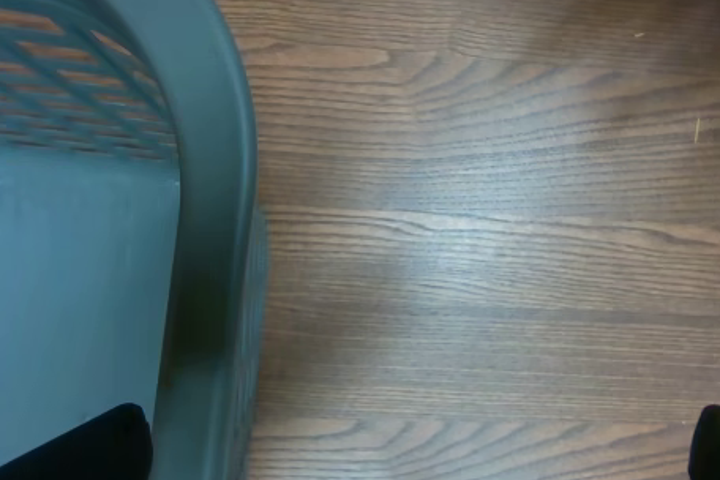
(1) Looking at this photo, what's the depth of the grey basket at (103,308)?
Solution: 36.1 centimetres
(2) Sideways move to line up with the grey basket, please.
Solution: Left 21.9 centimetres
